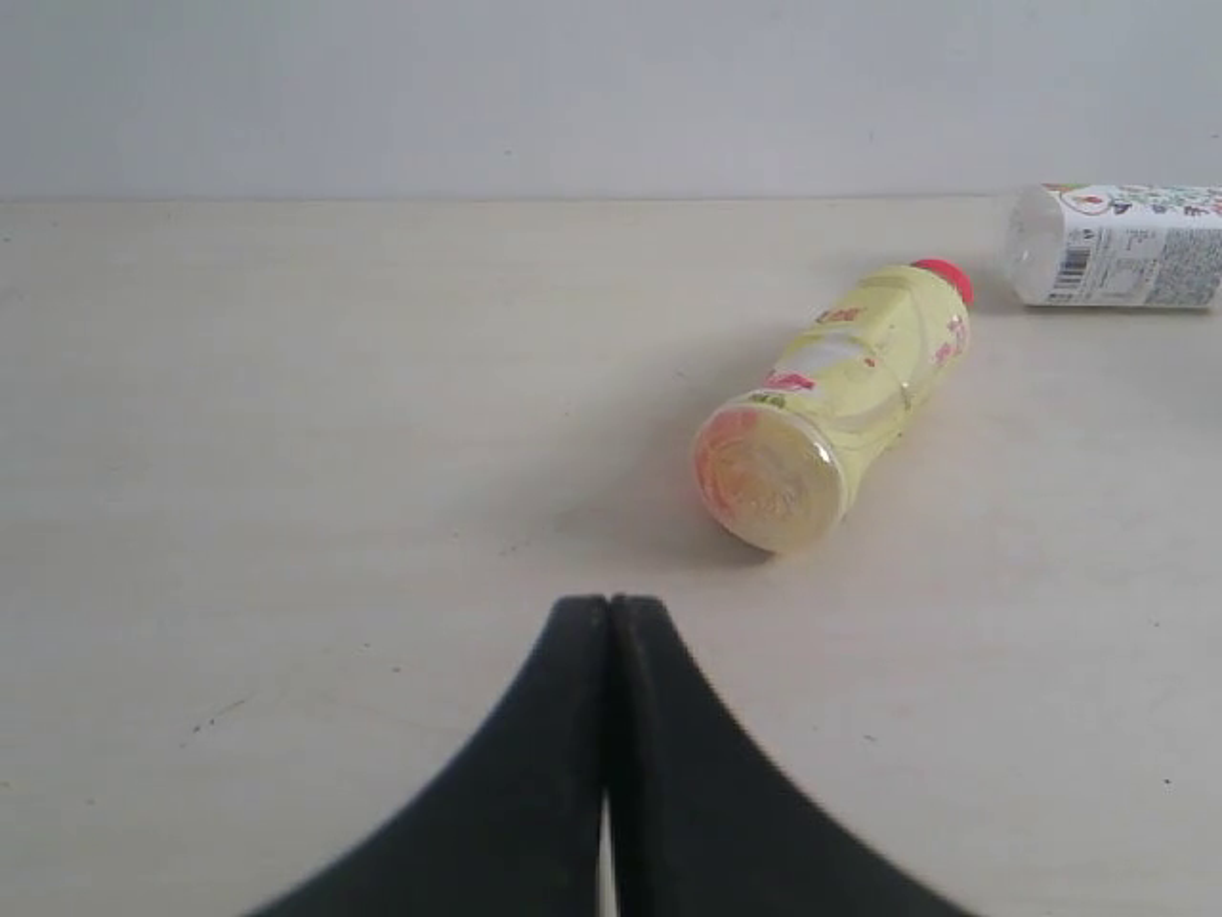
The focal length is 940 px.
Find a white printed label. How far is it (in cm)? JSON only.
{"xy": [1138, 247], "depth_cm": 51.8}
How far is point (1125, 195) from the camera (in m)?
0.535
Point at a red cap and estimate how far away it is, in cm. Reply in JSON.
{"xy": [927, 266], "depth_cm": 47.7}
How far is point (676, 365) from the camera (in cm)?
49.0
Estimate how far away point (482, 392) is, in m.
0.464
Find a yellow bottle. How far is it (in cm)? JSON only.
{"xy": [787, 449], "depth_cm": 32.5}
